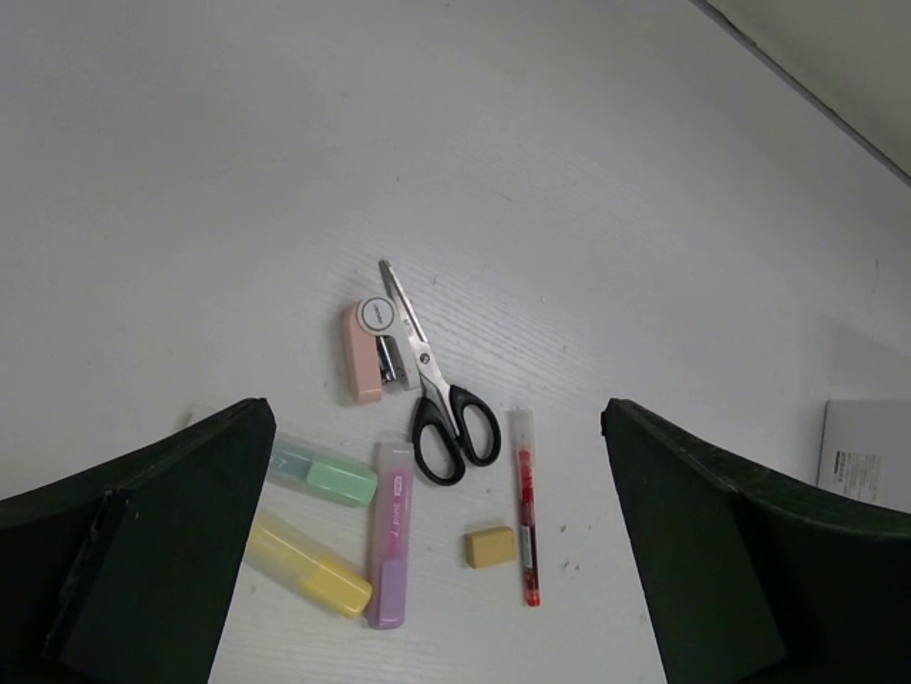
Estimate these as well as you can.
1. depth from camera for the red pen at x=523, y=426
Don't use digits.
forty-one centimetres
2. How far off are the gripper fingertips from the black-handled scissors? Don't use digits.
twenty-three centimetres
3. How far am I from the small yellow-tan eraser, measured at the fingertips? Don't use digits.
twenty-six centimetres
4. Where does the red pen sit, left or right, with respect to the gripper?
right
